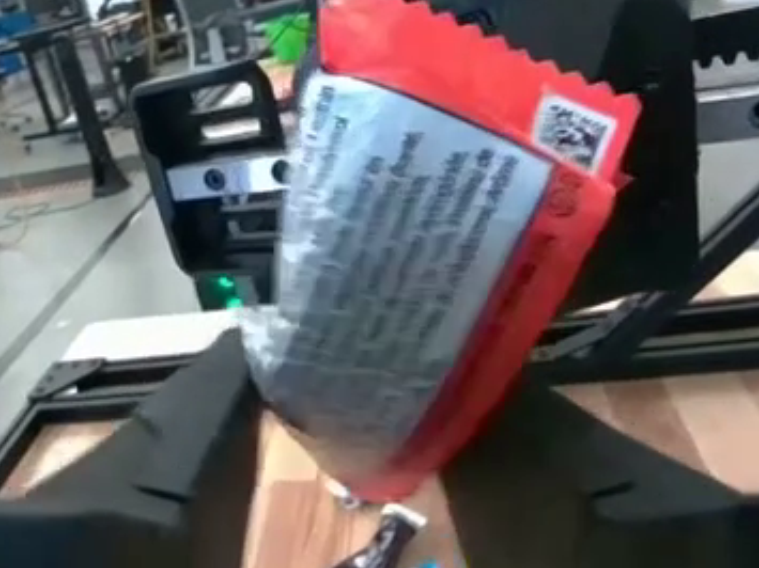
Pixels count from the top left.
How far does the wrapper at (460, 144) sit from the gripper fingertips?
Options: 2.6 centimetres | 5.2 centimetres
5.2 centimetres
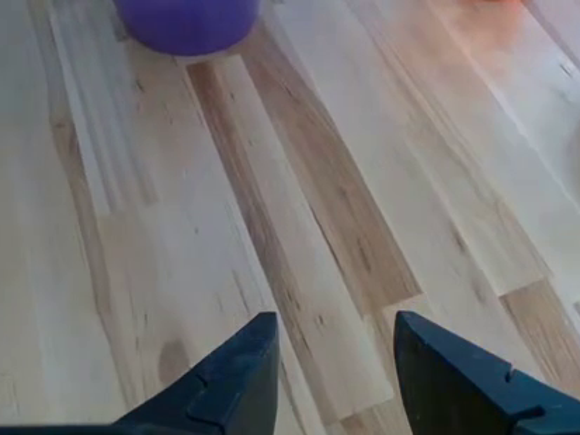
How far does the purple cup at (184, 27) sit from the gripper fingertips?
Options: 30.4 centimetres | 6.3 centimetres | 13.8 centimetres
30.4 centimetres
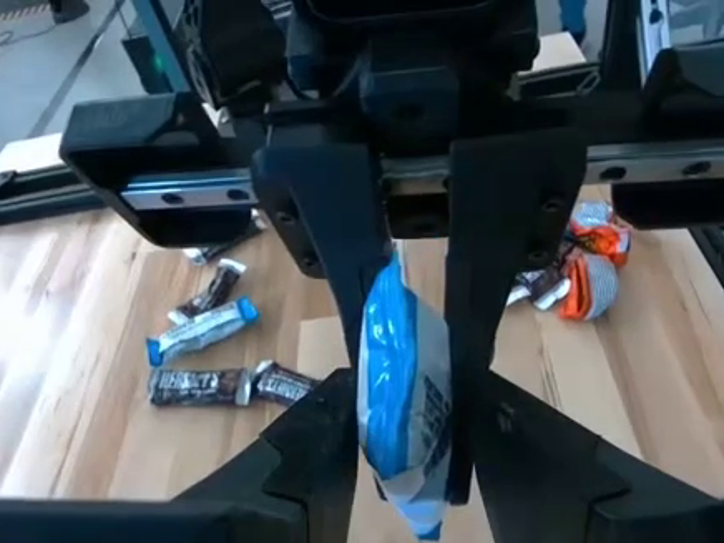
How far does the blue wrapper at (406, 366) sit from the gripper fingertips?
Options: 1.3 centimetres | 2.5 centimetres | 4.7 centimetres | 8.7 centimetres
2.5 centimetres
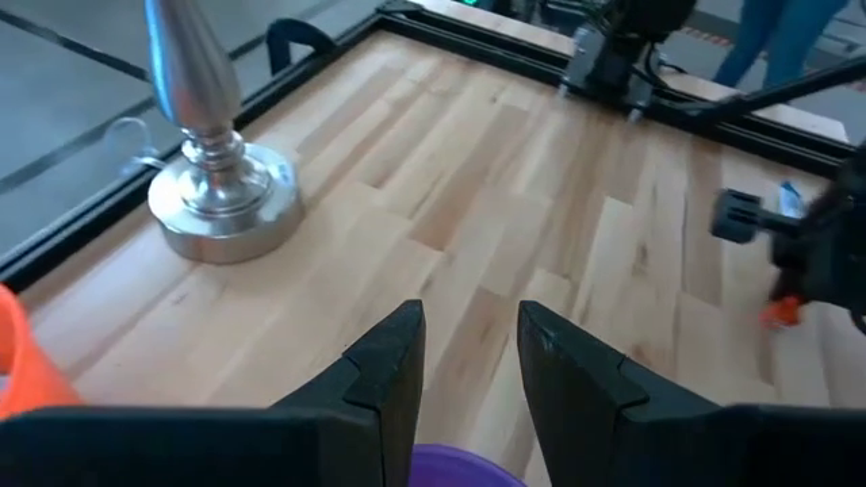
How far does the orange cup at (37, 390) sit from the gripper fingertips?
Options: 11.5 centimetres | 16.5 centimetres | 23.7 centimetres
23.7 centimetres
